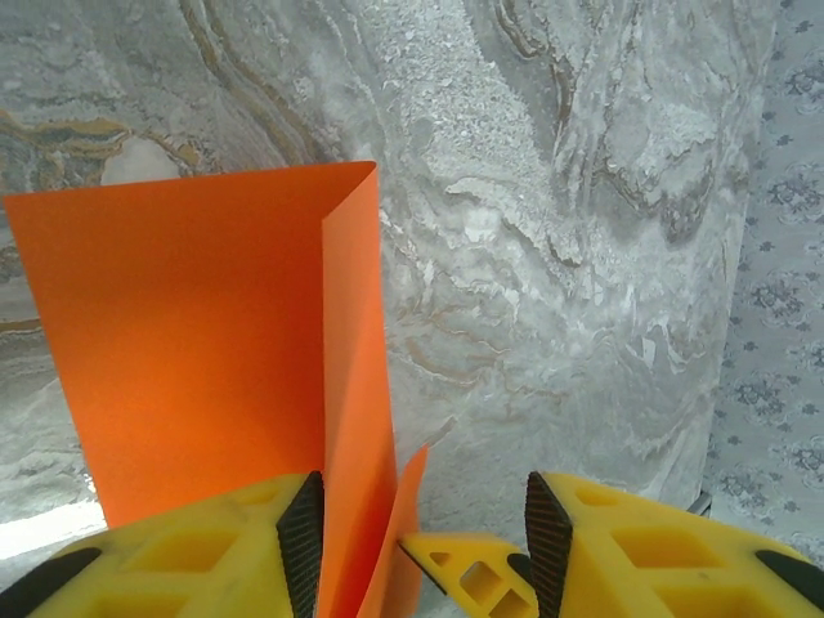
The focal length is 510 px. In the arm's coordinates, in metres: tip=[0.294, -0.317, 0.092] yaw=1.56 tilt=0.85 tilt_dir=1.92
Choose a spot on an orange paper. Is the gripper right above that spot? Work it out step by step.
Orange paper: pixel (210, 309)
Where the gripper would land: (242, 404)
Error right in the image ≈ -0.007 m
Error up in the image ≈ 0.028 m
Image right, in the arm's axes = (cos(yaw), sin(yaw)) = (cos(1.56), sin(1.56)) = (0.011, 1.000)
Image up, in the arm's axes = (-sin(yaw), cos(yaw)) = (-1.000, 0.011)
Move = error right × image right + error up × image up = -0.007 × (0.011, 1.000) + 0.028 × (-1.000, 0.011) = (-0.028, -0.007) m
New position = tip + move = (0.294, -0.317) + (-0.028, -0.007) = (0.266, -0.324) m
Length of the move = √((-0.028)² + (-0.007)²) = 0.029 m
Lined up (within 0.02 m)? 0.029 ≥ 0.02, so no
